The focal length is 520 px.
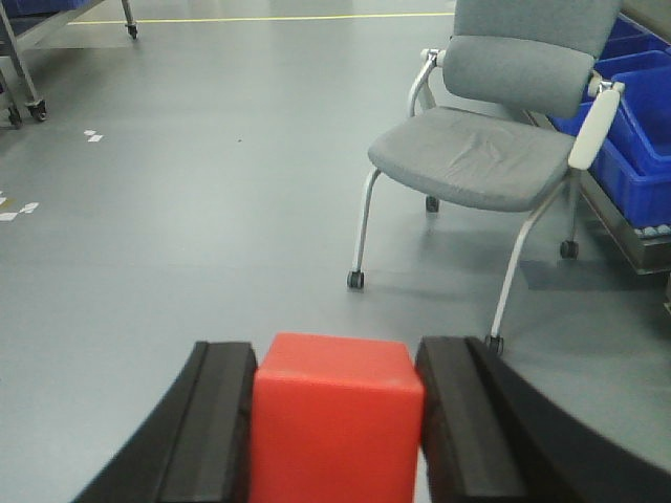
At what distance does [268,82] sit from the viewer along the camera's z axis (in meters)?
2.782

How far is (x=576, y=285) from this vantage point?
57.60 inches

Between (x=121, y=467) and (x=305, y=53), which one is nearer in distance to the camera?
(x=121, y=467)

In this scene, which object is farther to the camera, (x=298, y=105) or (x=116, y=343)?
(x=298, y=105)

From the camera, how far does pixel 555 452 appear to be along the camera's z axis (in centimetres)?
7.4

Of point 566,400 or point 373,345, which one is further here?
point 566,400

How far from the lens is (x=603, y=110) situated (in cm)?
118.5

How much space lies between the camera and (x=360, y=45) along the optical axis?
3.136m

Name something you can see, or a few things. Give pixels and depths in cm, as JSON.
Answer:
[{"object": "matte red cube", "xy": [336, 424], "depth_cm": 9.7}]

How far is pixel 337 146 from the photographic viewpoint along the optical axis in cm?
217.0

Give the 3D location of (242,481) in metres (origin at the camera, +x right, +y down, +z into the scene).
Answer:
(-0.016, 0.043, 0.090)

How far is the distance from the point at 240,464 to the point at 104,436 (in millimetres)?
1278

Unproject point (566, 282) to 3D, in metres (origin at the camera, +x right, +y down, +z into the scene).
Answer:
(0.654, 0.136, 1.473)

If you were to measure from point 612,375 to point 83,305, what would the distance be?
1.417 metres

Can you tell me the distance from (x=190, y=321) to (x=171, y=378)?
0.186 m

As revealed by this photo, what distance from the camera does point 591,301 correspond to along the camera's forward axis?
55.56 inches

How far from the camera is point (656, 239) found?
1.290 m

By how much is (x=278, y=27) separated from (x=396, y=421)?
373.2 cm
